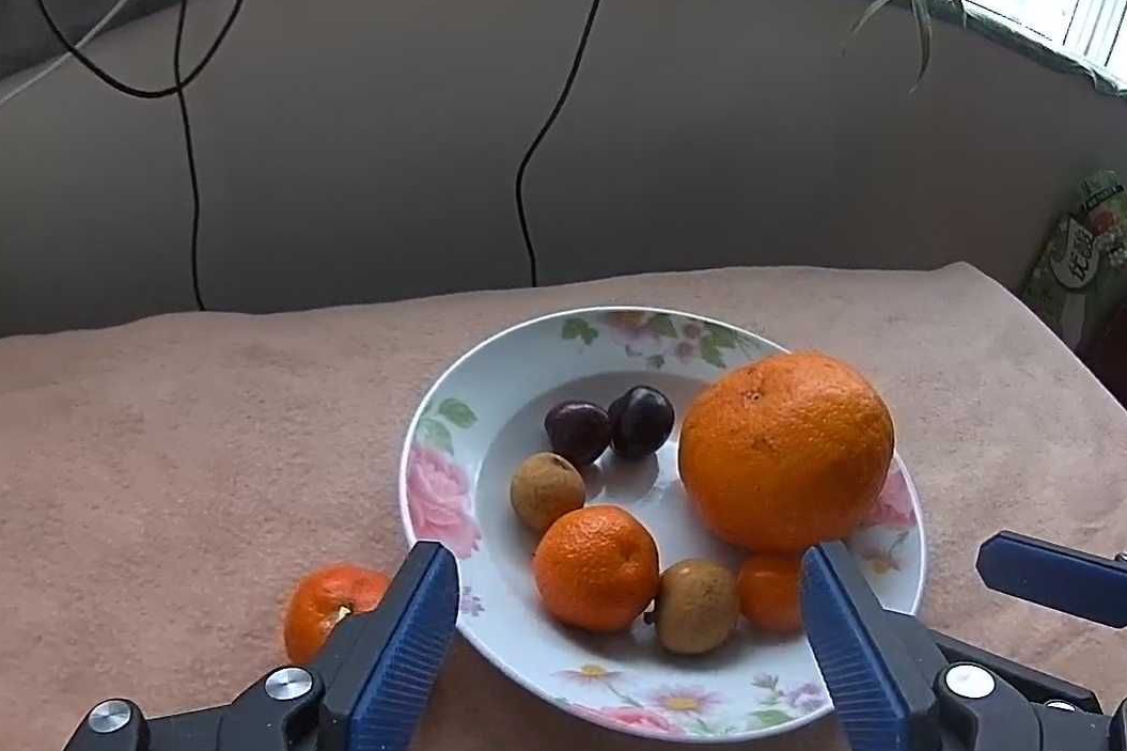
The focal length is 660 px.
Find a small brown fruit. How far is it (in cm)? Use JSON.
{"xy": [549, 489], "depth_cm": 20.8}
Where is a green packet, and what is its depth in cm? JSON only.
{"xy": [1078, 282], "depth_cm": 70.0}
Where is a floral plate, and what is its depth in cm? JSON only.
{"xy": [472, 431], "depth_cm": 22.6}
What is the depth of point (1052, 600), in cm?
15.7
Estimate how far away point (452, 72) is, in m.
0.368
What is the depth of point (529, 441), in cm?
23.9
